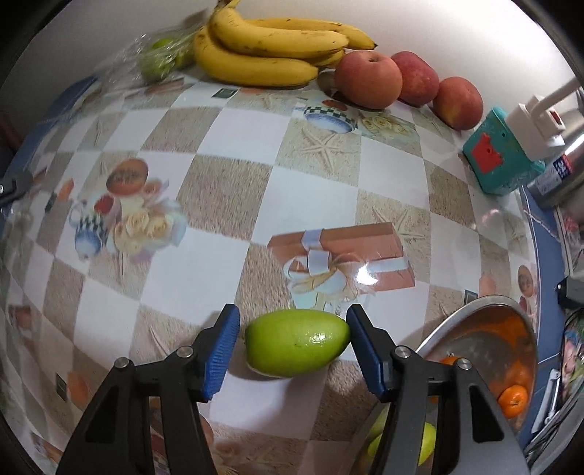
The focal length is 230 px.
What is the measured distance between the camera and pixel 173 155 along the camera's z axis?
0.16 meters

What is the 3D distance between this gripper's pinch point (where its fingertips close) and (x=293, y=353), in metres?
0.04

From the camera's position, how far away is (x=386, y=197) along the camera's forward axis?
16.2 cm

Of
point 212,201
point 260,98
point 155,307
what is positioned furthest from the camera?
point 260,98

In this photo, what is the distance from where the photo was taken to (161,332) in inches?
4.84

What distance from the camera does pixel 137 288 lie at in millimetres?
130

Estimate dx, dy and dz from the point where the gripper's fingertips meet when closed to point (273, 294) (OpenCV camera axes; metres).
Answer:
(-0.012, -0.010, 0.007)

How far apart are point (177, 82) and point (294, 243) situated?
0.27 metres

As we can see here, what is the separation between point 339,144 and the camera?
0.570ft

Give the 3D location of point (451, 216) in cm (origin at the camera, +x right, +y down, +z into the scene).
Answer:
(14.5, -3.2, 16.3)

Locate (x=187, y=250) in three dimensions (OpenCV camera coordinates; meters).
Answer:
(-0.070, 0.000, 0.140)

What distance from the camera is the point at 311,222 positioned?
15.2 centimetres

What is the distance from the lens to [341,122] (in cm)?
18.3

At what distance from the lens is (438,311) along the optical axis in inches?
5.46

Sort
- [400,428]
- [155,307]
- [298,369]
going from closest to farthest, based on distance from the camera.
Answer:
[400,428] → [298,369] → [155,307]

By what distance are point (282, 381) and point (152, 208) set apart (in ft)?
0.51

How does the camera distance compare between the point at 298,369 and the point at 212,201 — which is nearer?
the point at 298,369

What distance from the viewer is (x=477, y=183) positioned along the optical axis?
0.19m

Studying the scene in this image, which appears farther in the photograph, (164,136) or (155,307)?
(164,136)

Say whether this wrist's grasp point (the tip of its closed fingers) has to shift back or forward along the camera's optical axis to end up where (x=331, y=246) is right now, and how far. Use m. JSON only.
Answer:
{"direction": "forward", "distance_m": 0.019}

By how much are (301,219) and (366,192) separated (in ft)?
0.19

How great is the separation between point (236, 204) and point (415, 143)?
0.617 ft

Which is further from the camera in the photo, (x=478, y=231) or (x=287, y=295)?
(x=478, y=231)

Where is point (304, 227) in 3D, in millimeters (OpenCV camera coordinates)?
(9, -16, 150)

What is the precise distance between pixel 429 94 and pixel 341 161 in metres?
0.18

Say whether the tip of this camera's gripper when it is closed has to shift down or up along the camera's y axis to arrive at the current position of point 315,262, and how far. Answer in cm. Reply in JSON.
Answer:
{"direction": "up", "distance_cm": 2.9}

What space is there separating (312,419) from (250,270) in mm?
107
